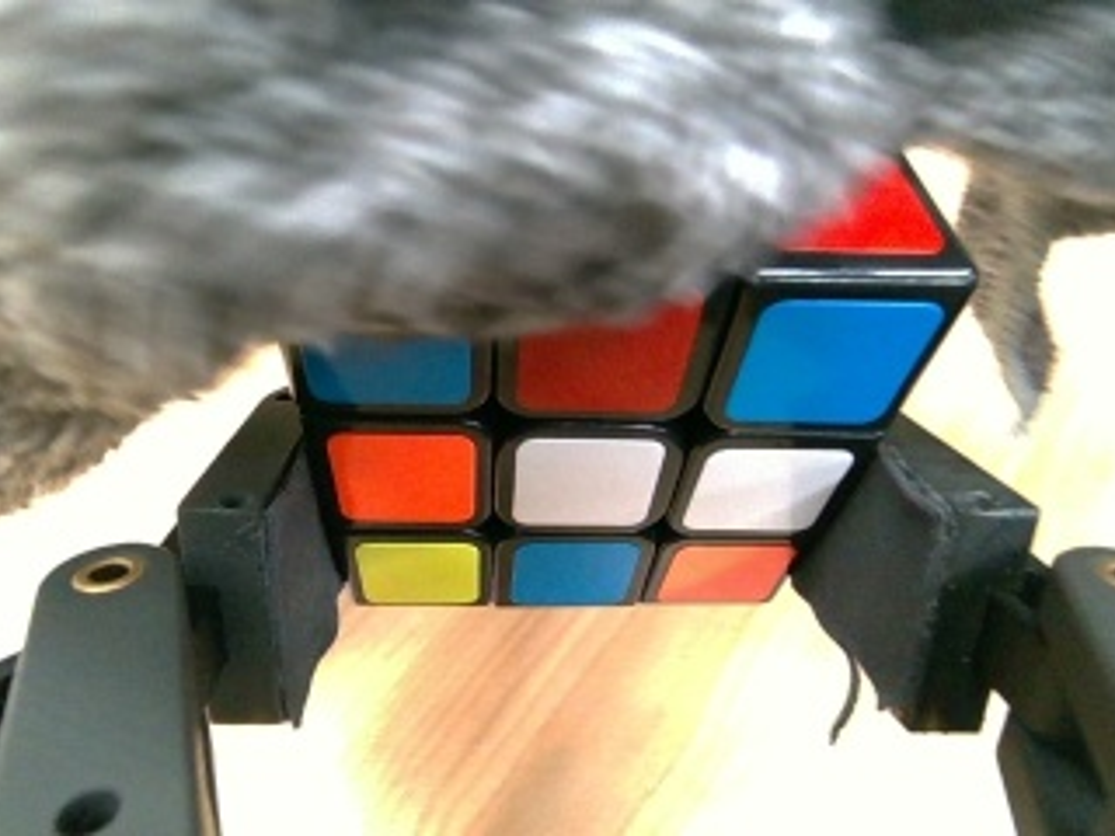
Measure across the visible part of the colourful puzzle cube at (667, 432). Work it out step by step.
True span ~ 6.9 cm
Endpoints: (332, 535), (932, 351)
Span in pixels = sqrt((932 - 332)**2 + (535 - 351)**2) = 628 px
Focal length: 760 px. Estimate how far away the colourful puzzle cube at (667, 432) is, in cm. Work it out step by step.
Distance from the camera = focal length * true span / span in pixels = 760 * 6.9 / 628 = 8.4 cm
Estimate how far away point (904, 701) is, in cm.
8.0
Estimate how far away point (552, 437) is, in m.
0.08
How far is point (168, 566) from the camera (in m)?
0.07
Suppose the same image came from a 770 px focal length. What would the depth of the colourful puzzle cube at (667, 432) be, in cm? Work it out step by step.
Distance from the camera = focal length * true span / span in pixels = 770 * 6.9 / 628 = 8.5 cm
